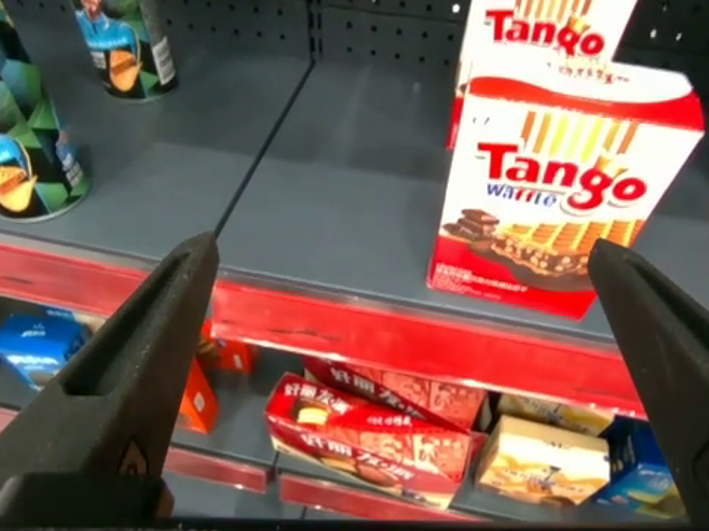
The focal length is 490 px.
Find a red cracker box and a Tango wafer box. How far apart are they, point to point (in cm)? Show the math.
Red cracker box: at (337, 429), depth ≈ 58.2 cm
Tango wafer box: at (579, 134), depth ≈ 21.2 cm
Offset in the image plane ≈ 28.8 cm
Depth offset = 58.2 - 21.2 = 37.0 cm
Straight-line distance = √(offset in the image plane² + depth offset²) = √(28.8² + 37.0²) = 46.9 cm
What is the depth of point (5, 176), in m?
0.316
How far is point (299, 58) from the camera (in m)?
0.508
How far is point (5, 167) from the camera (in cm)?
31.2
